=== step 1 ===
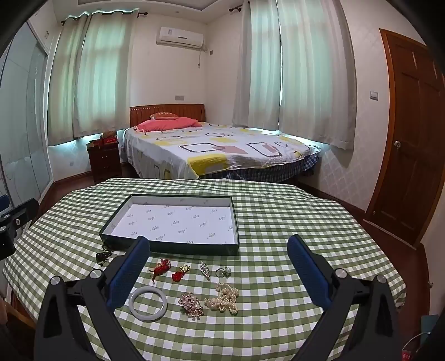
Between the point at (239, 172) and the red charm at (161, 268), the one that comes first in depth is the red charm at (161, 268).
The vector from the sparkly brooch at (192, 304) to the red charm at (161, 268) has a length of 10.1 cm.
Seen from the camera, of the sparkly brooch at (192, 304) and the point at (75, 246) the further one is the point at (75, 246).
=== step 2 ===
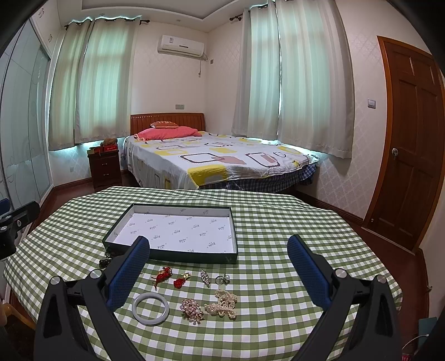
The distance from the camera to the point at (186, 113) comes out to 282.8 cm.
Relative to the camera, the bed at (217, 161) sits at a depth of 96.3 cm.
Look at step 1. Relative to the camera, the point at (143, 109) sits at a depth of 230.0 cm.
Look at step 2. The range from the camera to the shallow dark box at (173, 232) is 46.0 cm.
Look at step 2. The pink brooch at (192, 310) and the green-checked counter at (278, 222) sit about 38.9 cm from each other.
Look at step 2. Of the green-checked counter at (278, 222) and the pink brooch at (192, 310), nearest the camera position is the pink brooch.
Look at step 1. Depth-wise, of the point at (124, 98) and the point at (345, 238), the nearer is the point at (345, 238).
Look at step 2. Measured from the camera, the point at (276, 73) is 160.1 cm away.
